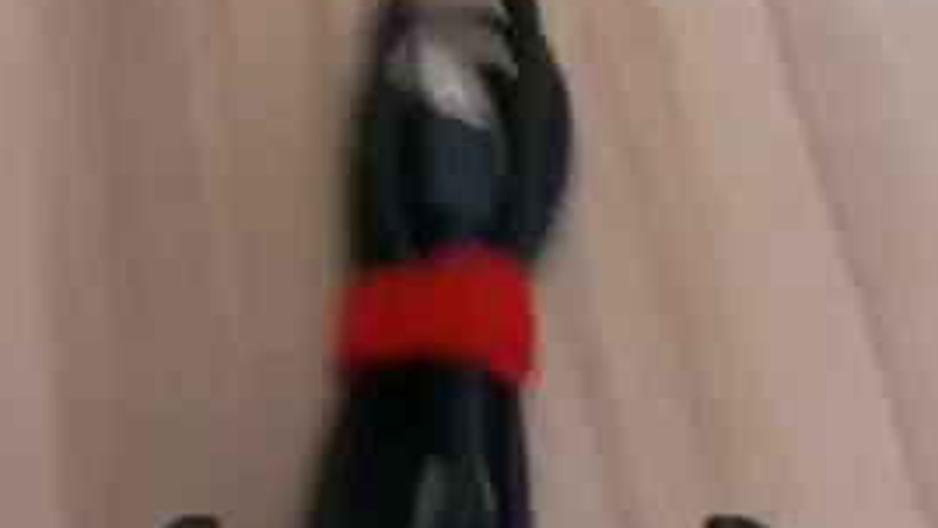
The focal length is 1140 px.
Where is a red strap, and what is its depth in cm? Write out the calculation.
Pixel: (435, 309)
Opposite edges: (348, 301), (532, 320)
Apparent span = sqrt((532 - 348)^2 + (320 - 301)^2) = 185 px
Physical span: about 2.8 cm
Distance from the camera = focal length * physical span / apparent span = 1140 * 2.8 / 185 = 17.3 cm
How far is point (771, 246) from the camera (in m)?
0.208
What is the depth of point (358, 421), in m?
0.169
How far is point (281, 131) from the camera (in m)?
0.198
